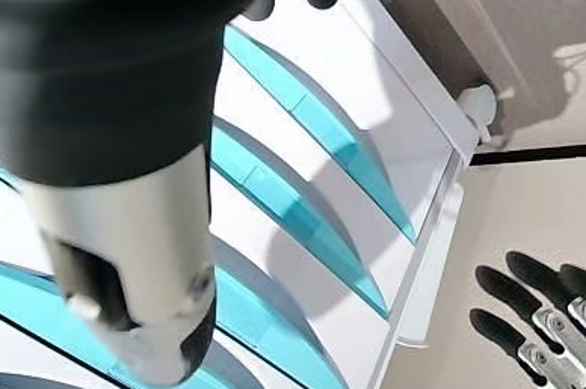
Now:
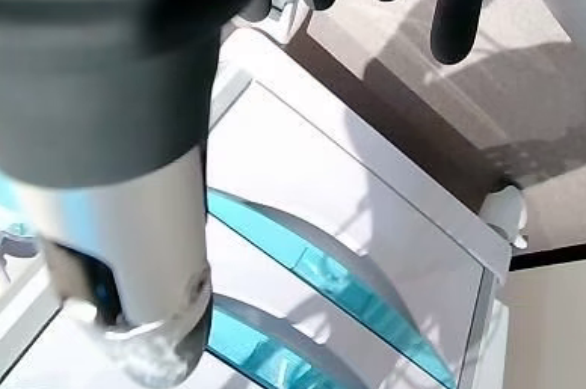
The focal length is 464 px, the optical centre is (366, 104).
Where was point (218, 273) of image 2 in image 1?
[220, 105]
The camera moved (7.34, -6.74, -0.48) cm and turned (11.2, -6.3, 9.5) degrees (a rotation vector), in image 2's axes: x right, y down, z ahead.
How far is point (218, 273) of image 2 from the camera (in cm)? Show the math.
In image 1: (220, 105)
Lens distortion: small
With the camera's turn undone = (220, 105) rotated by (-11.2, 6.3, -9.5) degrees = (281, 215)
Disparity in x = 281 - 218 = 63 px
Pixels from centre = 281 - 366 = -85 px
Depth = (focal length * move right - pixels from centre * move ahead) / disparity = (464 * 7.34 - (-85) * (-0.48)) / 63 = (3405.76 - 40.8) / 63 = 3364.96 / 63 = 53.4 cm
